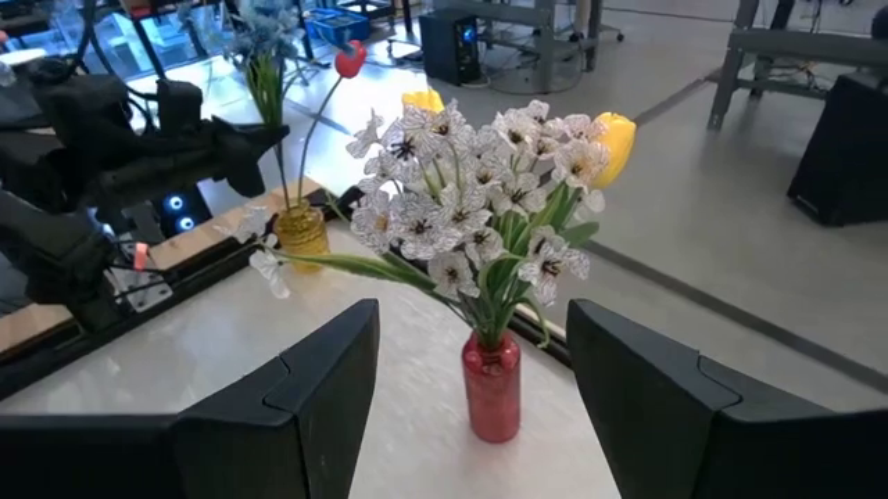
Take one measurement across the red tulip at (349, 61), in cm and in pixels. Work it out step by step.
Real size ≈ 4.6 cm
Opposite edges: (338, 73), (364, 47)
Apparent size = √((364 − 338)² + (73 − 47)²) = 37 px
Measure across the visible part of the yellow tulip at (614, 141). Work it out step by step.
Real size ≈ 4.0 cm
Opposite edges: (611, 182), (617, 114)
Apparent size = √((617 − 611)² + (182 − 114)²) = 68 px
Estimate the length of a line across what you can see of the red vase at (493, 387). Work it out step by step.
Real size ≈ 4.8 cm
Opposite edges: (466, 387), (519, 387)
Apparent size = 519 − 466 = 53 px
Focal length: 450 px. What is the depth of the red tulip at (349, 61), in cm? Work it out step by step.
Distance = focal length × real size ÷ apparent size = 450 × 4.6 ÷ 37 = 55.9 cm
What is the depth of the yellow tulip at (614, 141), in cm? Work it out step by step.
Distance = focal length × real size ÷ apparent size = 450 × 4.0 ÷ 68 = 26.5 cm
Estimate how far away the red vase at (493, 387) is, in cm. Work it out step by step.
Distance = focal length × real size ÷ apparent size = 450 × 4.8 ÷ 53 = 40.8 cm
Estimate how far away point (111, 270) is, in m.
0.66
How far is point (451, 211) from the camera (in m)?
0.24
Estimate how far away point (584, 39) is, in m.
3.49
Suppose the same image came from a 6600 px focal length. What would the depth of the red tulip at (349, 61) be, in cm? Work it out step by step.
Distance = focal length × real size ÷ apparent size = 6600 × 4.6 ÷ 37 = 820.5 cm
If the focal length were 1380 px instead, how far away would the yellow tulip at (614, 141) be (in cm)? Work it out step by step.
Distance = focal length × real size ÷ apparent size = 1380 × 4.0 ÷ 68 = 81.2 cm
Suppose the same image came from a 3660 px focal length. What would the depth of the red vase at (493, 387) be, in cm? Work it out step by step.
Distance = focal length × real size ÷ apparent size = 3660 × 4.8 ÷ 53 = 331.5 cm
